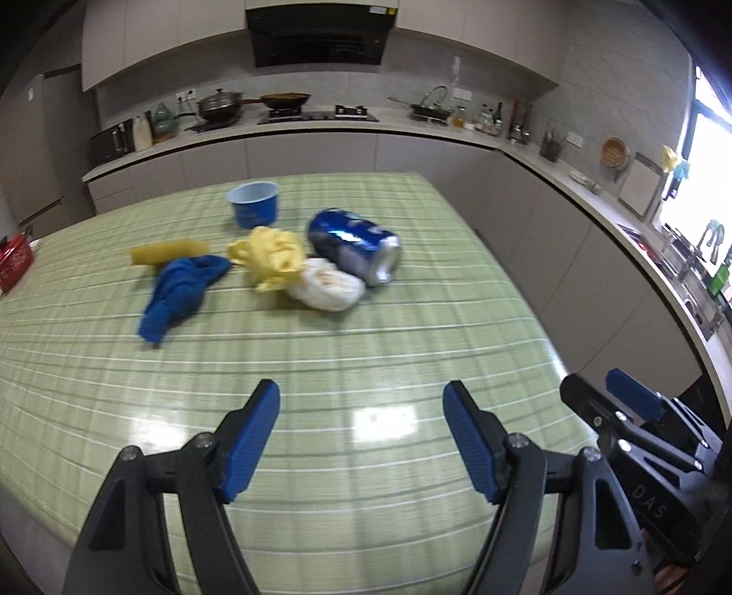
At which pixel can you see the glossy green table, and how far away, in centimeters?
(412,330), 28.7 centimeters

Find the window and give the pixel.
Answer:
(707,151)

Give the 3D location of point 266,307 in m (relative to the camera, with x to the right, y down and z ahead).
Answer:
(-0.100, -0.005, 0.294)

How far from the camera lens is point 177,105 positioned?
53.34 inches

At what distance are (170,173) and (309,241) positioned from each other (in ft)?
5.577

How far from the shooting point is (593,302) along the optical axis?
994 mm

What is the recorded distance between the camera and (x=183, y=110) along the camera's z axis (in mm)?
1403

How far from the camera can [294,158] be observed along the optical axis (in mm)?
1440

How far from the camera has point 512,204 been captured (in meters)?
1.519

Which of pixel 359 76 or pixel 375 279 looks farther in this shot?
pixel 359 76

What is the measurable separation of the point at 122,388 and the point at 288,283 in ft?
0.715

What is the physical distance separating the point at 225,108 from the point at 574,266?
7.292 feet

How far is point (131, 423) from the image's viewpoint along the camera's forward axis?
0.185 m

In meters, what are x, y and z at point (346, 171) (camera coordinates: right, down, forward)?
(-0.071, -0.861, 1.553)

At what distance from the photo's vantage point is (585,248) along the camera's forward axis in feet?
3.295

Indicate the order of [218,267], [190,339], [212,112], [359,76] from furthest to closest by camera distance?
1. [359,76]
2. [212,112]
3. [218,267]
4. [190,339]

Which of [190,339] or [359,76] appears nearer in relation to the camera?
[190,339]

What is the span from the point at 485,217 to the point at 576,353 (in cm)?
119.1

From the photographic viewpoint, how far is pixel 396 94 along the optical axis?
1614 millimetres
